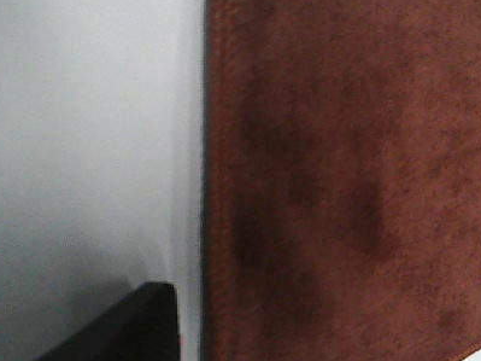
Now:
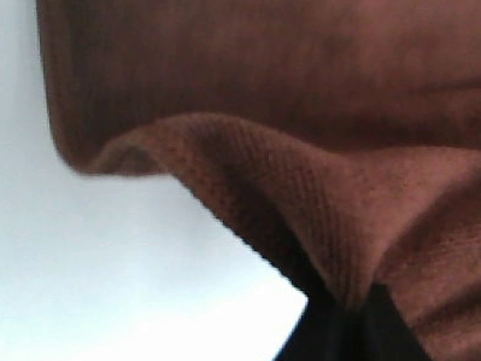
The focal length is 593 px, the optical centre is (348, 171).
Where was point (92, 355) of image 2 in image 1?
out of view
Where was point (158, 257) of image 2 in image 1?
out of view
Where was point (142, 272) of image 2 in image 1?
out of view
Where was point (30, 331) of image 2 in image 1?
out of view
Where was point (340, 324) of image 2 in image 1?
on the gripper
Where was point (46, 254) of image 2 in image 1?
out of view
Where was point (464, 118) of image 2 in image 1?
out of view
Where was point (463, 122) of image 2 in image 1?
out of view
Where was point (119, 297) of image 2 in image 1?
out of view
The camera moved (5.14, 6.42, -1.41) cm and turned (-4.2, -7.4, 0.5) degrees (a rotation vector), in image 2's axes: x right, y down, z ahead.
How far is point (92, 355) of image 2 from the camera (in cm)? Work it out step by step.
Same point in image 1: out of view, so can't triangulate
Depth ≈ 16.8 cm
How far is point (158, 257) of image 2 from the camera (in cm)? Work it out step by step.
Same point in image 1: out of view, so can't triangulate
Depth ≈ 17.5 cm
